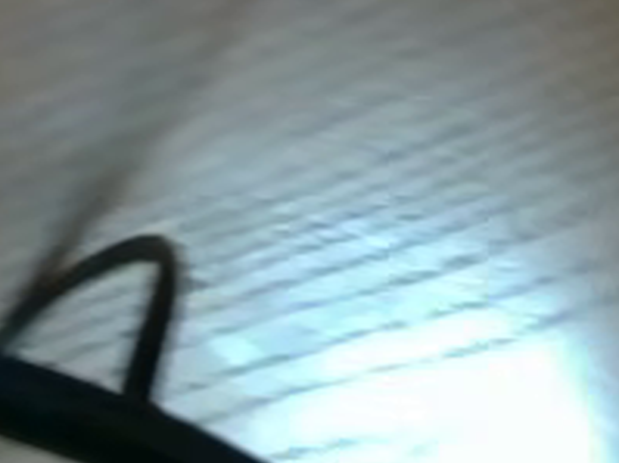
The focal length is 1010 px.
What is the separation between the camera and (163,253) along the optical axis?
0.202 meters

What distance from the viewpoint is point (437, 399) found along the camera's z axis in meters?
0.213

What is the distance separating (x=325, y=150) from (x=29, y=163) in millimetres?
54

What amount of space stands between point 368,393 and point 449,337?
0.069ft

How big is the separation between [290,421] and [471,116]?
7.5 centimetres

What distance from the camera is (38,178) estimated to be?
197mm

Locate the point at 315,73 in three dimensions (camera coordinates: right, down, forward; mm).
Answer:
(2, -29, 188)

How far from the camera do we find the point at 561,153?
19.1 centimetres

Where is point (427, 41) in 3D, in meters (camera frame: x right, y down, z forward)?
(0.022, -0.035, 0.185)

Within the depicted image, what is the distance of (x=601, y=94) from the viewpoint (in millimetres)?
187

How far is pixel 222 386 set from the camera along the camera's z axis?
0.213m

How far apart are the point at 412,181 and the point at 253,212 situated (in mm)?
31

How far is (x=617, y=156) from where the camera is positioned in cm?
19.1

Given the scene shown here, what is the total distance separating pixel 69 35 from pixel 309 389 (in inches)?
3.28

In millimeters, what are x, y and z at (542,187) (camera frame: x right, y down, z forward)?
(46, -9, 194)

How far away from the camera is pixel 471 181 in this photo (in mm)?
194

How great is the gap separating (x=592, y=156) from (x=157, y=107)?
0.082 metres

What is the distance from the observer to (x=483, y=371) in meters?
0.210
